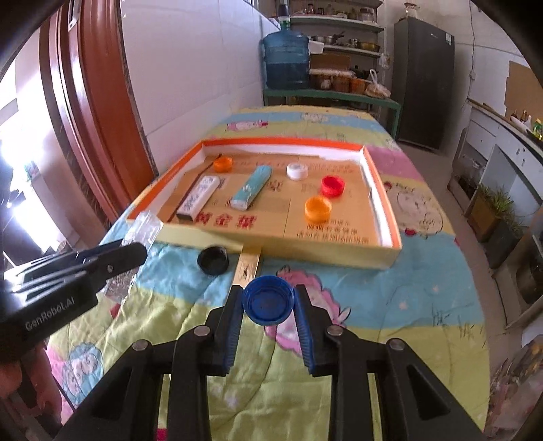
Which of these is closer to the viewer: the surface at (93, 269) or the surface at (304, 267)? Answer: the surface at (93, 269)
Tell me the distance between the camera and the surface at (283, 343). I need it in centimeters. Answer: 14.5 centimetres
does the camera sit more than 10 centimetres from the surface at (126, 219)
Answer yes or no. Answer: yes
